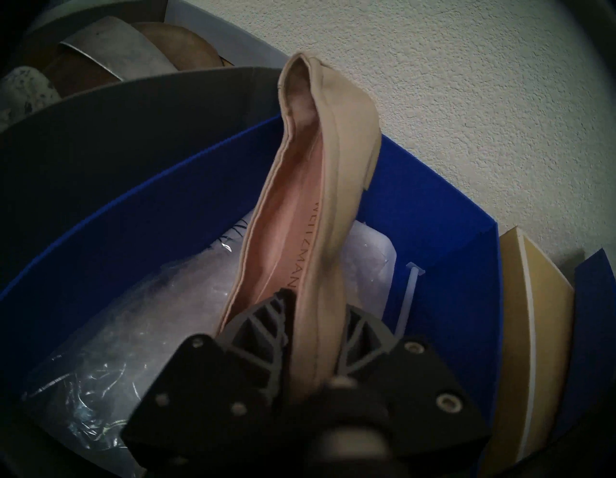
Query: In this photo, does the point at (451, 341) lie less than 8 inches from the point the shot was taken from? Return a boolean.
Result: true
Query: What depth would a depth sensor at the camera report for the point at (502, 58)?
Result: ~5.1 inches
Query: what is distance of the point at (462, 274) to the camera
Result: ~6.2 inches
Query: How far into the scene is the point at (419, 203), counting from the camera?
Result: ~7.0 inches
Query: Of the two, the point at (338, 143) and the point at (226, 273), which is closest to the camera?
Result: the point at (338, 143)
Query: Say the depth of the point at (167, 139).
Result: ~3.8 inches
